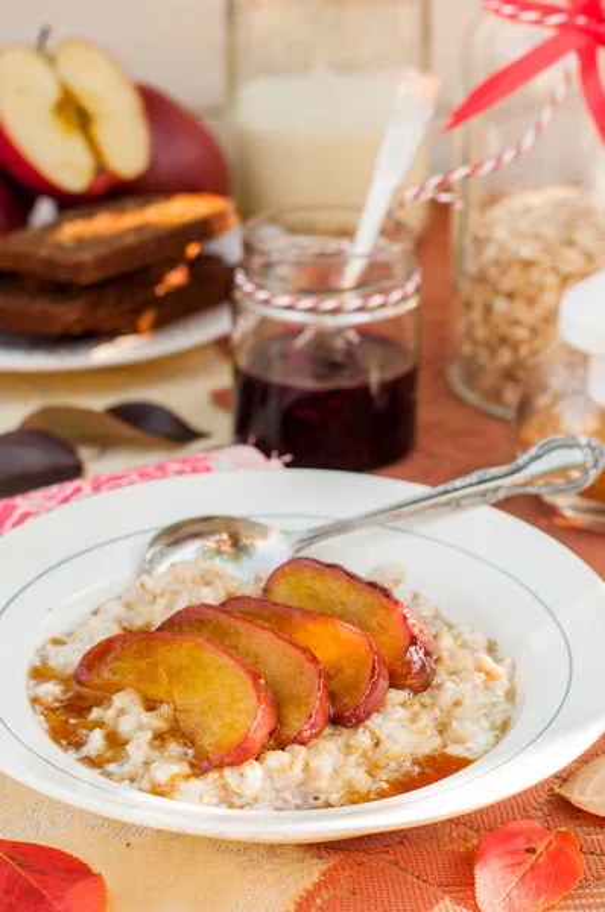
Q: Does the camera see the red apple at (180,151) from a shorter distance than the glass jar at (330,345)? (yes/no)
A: No
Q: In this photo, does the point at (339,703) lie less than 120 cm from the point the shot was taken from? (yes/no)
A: Yes
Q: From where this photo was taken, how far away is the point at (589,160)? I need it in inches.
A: It's roughly 32.1 in from the lens.
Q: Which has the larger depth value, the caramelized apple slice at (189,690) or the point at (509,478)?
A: The point at (509,478) is more distant.
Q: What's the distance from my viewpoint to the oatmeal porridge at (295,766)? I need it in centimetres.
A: Roughly 53.9 cm.
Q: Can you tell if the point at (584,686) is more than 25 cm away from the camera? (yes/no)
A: Yes
